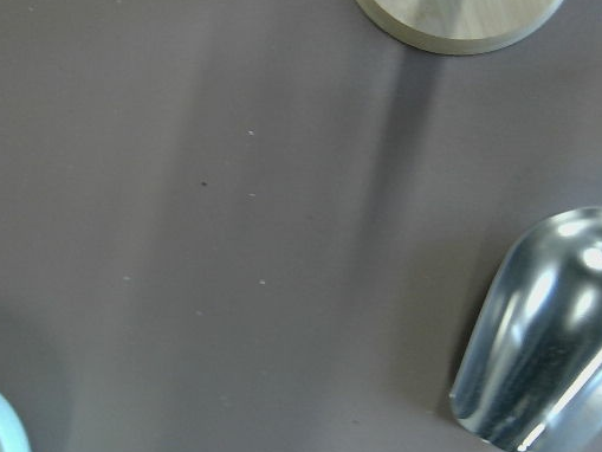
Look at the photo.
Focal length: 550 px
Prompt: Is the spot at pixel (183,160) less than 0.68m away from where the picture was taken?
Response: yes

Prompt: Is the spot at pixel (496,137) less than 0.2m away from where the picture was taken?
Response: no

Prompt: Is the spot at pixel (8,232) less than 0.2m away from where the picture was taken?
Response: no

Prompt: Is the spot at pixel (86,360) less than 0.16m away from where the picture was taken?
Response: no

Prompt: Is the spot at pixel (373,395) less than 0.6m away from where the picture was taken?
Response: yes

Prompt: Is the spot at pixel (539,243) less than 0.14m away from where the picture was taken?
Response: no

